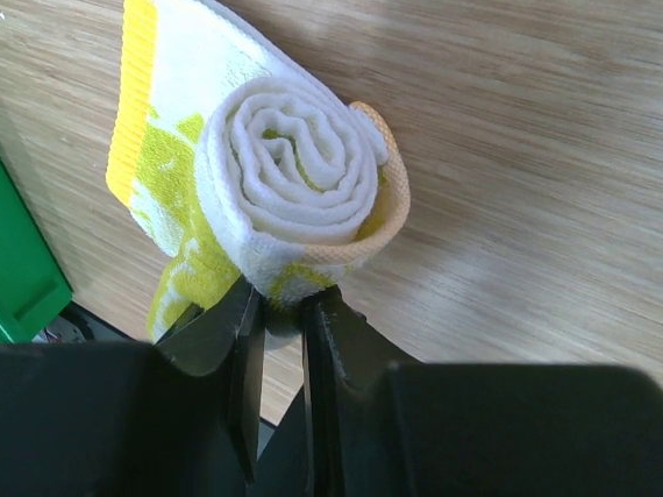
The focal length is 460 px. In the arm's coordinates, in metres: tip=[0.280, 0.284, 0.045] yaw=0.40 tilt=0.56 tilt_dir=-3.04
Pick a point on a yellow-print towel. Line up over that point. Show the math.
Yellow-print towel: pixel (248, 171)
Going straight down, the gripper lands at: (329, 217)
Gap right in the image: about -0.001 m
Gap up in the image: about 0.048 m
Image right, in the arm's axes = (cos(yaw), sin(yaw)) = (cos(0.40), sin(0.40)) = (0.921, 0.389)
Image up, in the arm's axes = (-sin(yaw), cos(yaw)) = (-0.389, 0.921)
Move = gap right * image right + gap up * image up = -0.001 * (0.921, 0.389) + 0.048 * (-0.389, 0.921) = (-0.020, 0.044) m
New position = tip + move = (0.280, 0.284) + (-0.020, 0.044) = (0.260, 0.328) m
Length of the move = sqrt((-0.020)^2 + 0.044^2) = 0.048 m
Lined up already (within 0.02 m)? 0.048 >= 0.02, so no
